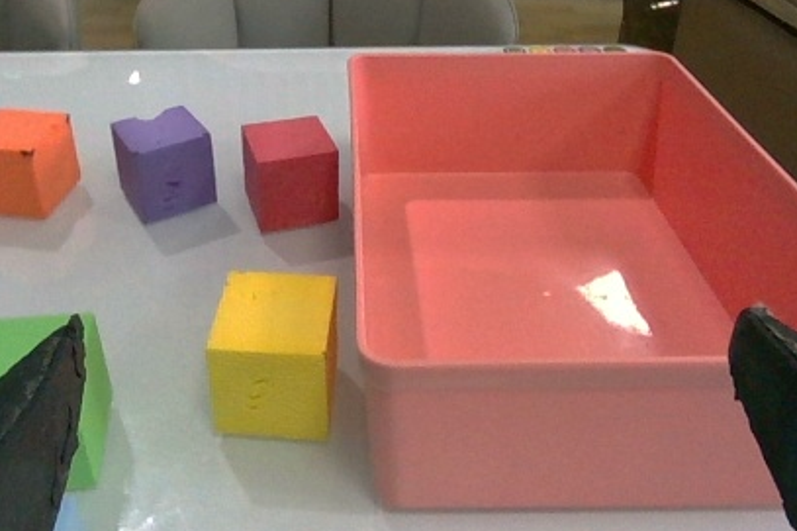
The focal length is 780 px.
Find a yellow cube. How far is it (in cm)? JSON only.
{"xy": [273, 353], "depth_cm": 37.6}
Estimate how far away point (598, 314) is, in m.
0.486
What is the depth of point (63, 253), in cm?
55.4
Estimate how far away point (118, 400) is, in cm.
43.6
